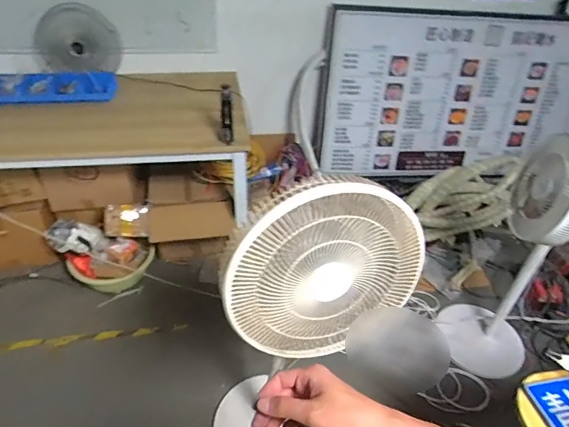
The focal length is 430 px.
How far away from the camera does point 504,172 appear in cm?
250.7

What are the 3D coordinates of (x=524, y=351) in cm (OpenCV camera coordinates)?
(100.9, 58.2, 181.7)

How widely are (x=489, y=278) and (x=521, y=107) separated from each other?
1.023 metres

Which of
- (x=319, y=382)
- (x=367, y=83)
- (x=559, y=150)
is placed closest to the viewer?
(x=319, y=382)

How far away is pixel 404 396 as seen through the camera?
65.94 inches

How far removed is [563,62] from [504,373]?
1684 mm

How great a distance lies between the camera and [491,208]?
2.386m

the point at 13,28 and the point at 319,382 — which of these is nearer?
the point at 319,382

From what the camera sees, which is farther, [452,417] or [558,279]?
[558,279]

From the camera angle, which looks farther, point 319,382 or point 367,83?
point 367,83

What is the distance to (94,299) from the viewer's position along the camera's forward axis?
2.078m

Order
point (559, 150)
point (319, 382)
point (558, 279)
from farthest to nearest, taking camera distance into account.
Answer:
point (558, 279), point (559, 150), point (319, 382)

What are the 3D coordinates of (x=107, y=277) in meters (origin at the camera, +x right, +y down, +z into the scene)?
(-0.792, 0.286, 1.879)

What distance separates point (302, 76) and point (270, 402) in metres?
2.057

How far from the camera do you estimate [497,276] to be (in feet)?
7.199

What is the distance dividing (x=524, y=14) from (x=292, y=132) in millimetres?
1376

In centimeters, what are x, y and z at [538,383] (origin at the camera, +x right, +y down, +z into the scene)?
(50.5, 33.9, 85.9)

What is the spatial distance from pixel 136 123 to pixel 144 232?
1.676ft

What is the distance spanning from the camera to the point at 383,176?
2.575 m

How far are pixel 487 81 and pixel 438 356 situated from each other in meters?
1.516

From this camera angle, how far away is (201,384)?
5.289 feet

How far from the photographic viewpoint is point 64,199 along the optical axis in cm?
215.5

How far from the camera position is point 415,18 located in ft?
6.841
